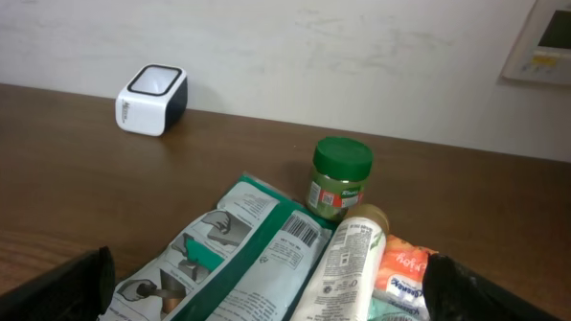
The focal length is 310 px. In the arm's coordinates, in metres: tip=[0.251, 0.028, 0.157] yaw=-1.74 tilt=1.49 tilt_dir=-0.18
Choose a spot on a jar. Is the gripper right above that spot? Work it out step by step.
Jar: pixel (342, 155)
Spot straight below the gripper: below the image
Offset right in the image ~ 0.095 m
Offset up in the image ~ 0.235 m
Image right, in the arm's axes = (cos(yaw), sin(yaw)) = (cos(-1.74), sin(-1.74)) = (-0.168, -0.986)
Image up, in the arm's axes = (-sin(yaw), cos(yaw)) = (0.986, -0.168)
Move = offset right * image right + offset up * image up = 0.095 * (-0.168, -0.986) + 0.235 * (0.986, -0.168) = (0.216, -0.133) m
Goal = tip + move = (0.251, 0.028) + (0.216, -0.133) = (0.467, -0.105) m
Distance to move = sqrt(0.216**2 + (-0.133)**2) = 0.254 m
Lined up (within 0.02 m)? 0.254 >= 0.02, so no
